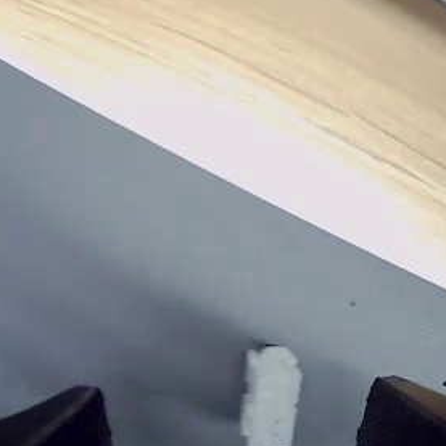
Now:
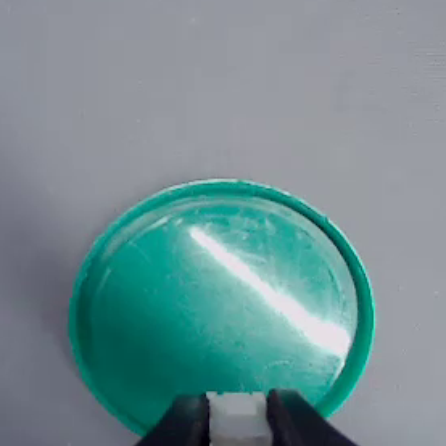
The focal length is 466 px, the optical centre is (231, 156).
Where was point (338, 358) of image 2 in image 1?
out of view
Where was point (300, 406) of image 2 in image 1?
on the gripper
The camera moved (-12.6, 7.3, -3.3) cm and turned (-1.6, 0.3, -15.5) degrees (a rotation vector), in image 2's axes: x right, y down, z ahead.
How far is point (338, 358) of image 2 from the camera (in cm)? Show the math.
Match in image 1: out of view, so can't triangulate
Depth ≈ 11.8 cm
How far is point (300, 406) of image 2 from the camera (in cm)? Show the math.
Match in image 1: it moves with the camera, so can't triangulate
Depth ≈ 6.6 cm
